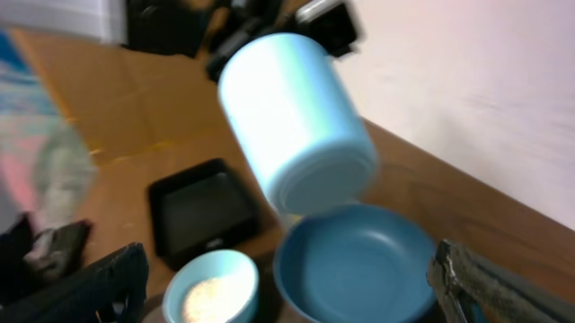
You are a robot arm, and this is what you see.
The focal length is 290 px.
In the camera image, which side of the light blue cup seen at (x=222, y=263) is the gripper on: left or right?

Right

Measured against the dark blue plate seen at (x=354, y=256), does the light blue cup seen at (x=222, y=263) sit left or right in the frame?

Left

